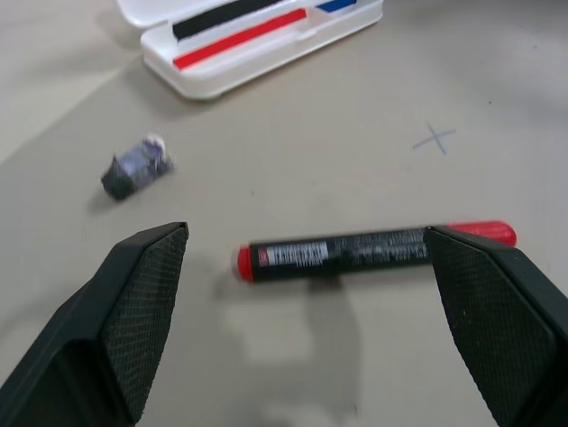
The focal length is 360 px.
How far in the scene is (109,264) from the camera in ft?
0.230

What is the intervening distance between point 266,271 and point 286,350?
3.3cm

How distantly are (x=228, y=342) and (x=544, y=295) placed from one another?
0.114m

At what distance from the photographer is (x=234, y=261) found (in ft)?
0.549

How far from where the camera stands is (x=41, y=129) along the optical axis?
9.51 inches

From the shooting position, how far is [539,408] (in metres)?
0.061

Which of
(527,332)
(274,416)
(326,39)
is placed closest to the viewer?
(527,332)

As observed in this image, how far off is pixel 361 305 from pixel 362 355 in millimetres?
22

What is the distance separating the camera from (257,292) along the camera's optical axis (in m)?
0.159

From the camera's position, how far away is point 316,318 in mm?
152

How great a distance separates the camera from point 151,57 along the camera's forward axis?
0.247m

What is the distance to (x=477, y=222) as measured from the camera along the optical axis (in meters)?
0.158

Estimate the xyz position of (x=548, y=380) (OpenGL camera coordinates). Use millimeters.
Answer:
(44, -28, -58)

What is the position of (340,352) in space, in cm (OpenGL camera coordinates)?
(2.3, -5.6, -14.2)

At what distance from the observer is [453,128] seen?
0.207 metres

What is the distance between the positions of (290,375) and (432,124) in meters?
0.162

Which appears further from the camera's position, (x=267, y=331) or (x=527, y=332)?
(x=267, y=331)

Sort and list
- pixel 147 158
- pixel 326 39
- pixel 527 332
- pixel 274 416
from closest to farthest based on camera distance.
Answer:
1. pixel 527 332
2. pixel 274 416
3. pixel 147 158
4. pixel 326 39

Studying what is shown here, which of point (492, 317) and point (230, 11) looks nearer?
point (492, 317)

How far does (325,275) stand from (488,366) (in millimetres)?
94

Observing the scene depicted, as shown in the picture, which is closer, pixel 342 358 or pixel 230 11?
pixel 342 358

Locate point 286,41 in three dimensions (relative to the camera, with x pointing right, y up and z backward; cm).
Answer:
(0.2, 11.6, -23.9)

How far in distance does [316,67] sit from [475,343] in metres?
0.227
